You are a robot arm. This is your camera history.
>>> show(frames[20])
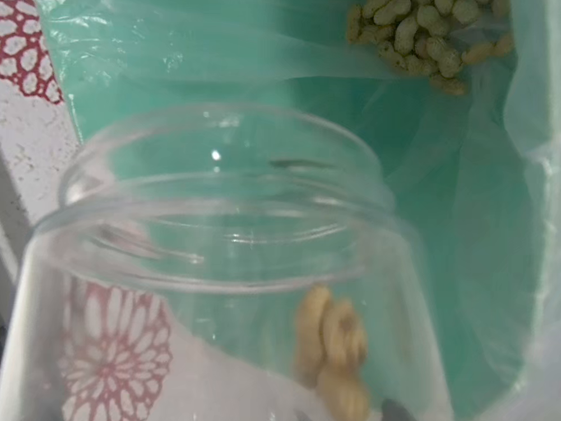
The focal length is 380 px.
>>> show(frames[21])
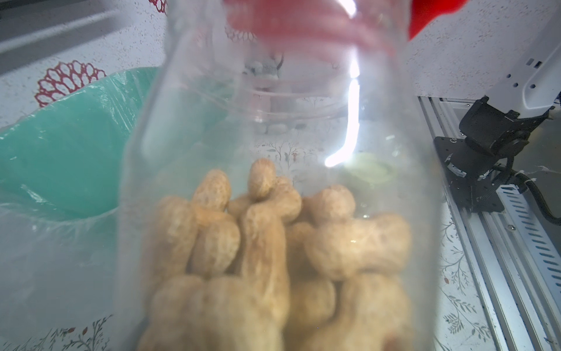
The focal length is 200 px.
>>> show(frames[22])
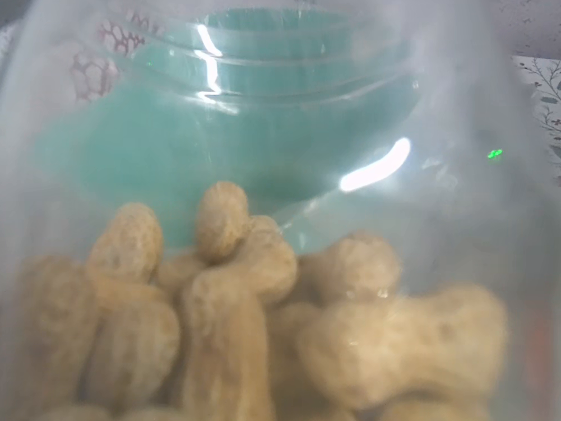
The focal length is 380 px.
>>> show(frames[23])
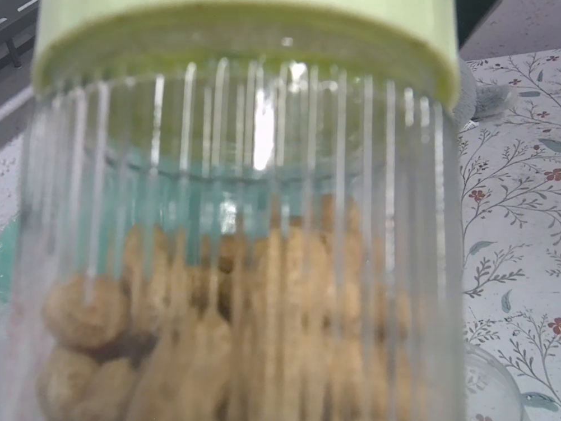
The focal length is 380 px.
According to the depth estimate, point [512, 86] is 59.7 cm from the camera.
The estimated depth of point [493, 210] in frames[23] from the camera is 45.8 cm.
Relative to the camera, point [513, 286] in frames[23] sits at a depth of 39.2 cm.
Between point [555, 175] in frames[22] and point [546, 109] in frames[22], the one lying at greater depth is point [546, 109] in frames[22].
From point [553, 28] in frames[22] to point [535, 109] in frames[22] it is 18.4 cm.
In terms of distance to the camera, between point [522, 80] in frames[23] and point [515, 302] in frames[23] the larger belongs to point [522, 80] in frames[23].
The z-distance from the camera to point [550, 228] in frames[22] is 42.3 cm.
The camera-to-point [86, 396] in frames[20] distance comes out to 7.9 cm.
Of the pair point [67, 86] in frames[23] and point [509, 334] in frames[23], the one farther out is point [509, 334] in frames[23].
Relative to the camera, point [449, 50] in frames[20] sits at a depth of 26.6 cm.
